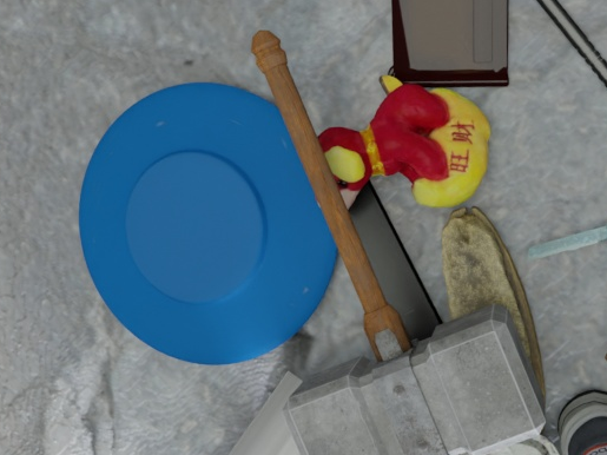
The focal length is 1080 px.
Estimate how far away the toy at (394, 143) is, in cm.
79.3
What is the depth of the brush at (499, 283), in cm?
80.4
